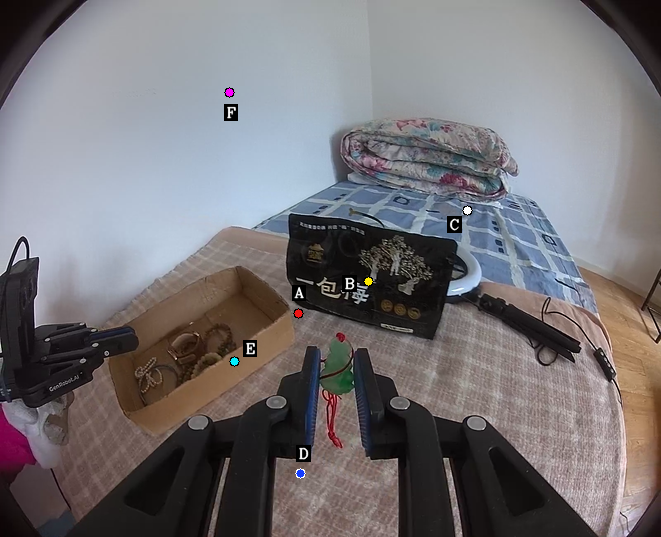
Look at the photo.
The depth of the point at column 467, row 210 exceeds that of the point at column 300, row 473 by 24.2 inches.
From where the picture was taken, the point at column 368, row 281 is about 13.7 inches away.
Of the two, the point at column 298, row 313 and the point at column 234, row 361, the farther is the point at column 298, row 313.
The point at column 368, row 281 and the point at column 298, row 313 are 5.1 inches apart.
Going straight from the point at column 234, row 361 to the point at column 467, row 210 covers 35.6 inches.
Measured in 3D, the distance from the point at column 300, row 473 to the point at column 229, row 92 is 31.6 inches.
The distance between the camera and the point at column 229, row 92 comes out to 19.3 inches.
